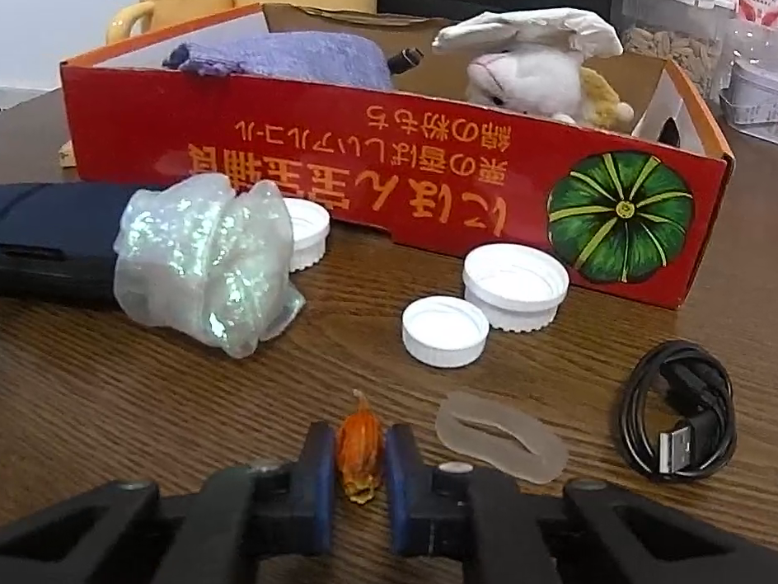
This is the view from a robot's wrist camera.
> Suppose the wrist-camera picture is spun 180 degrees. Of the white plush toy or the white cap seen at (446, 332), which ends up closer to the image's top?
the white cap
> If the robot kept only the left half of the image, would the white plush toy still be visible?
no
